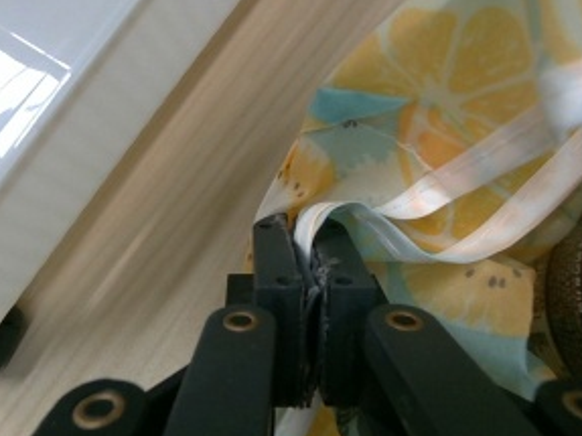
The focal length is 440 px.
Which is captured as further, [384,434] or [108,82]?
[108,82]

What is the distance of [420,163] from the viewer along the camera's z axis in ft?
0.432

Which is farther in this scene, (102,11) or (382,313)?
(102,11)

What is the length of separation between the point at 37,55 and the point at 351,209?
15.7 cm

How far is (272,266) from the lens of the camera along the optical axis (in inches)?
3.33

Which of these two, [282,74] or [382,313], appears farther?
[282,74]

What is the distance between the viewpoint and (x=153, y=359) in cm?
16.1

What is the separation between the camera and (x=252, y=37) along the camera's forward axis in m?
0.197

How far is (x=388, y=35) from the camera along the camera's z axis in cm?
12.6

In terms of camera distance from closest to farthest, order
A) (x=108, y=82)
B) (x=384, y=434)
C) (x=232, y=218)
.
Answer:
(x=384, y=434), (x=108, y=82), (x=232, y=218)

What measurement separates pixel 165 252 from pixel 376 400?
121mm

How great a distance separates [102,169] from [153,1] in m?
0.053

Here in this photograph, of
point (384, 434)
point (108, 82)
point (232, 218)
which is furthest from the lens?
point (232, 218)

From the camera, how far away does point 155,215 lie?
179mm

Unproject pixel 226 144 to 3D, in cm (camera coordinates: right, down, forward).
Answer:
(-2.7, -3.0, 18.3)

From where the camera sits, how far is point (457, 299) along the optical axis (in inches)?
3.98

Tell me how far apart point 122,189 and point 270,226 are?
106 mm

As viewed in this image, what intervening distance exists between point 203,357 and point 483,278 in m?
0.069

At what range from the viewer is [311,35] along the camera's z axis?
192mm

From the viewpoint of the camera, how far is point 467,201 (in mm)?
116

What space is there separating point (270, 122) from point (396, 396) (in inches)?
5.50

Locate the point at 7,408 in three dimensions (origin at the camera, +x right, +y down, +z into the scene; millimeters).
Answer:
(-112, 75, 164)

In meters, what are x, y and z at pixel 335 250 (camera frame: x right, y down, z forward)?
(0.009, 0.007, 0.092)
